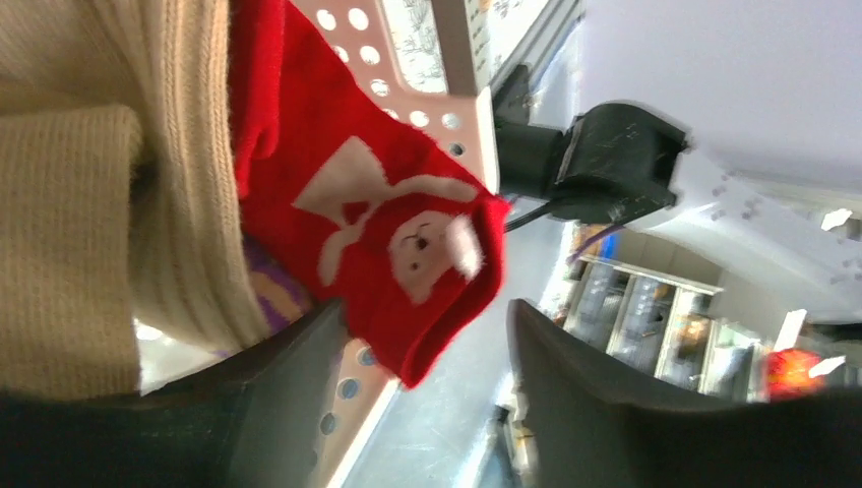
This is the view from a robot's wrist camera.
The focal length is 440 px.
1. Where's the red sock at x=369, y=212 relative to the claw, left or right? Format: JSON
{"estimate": "left"}
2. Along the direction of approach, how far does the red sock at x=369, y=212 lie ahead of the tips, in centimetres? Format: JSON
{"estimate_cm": 4.7}
